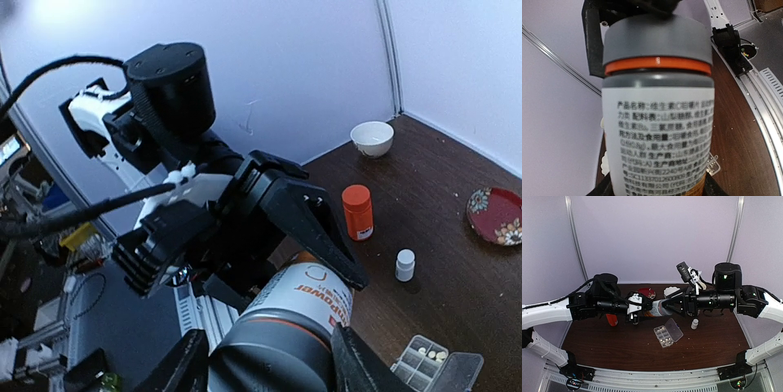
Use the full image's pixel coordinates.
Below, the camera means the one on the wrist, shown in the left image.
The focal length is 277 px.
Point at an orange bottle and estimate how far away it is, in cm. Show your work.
Position in the image: (357, 212)
Opposite edges: (344, 215), (372, 210)
Apparent size = √((372 - 344)² + (215 - 210)²) = 28 px
True size ≈ 5.2 cm
Distance = focal length × true size / apparent size = 277 × 5.2 / 28 = 51.4 cm
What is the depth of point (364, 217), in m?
0.485
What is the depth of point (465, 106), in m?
0.581
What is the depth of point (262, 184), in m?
0.160
